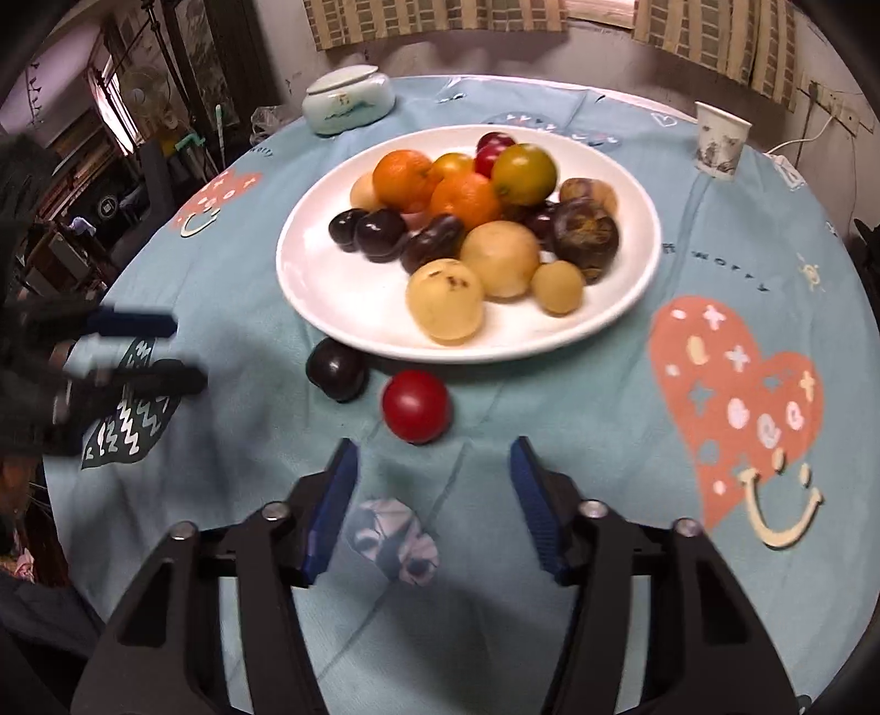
nearer the camera, the lidded pale ceramic jar or the white plate ... The white plate.
the red fruit grasp width ... 3 centimeters.
estimated depth of the red fruit ... 14 centimeters.
the dark plum camera distance ... 16 centimeters.
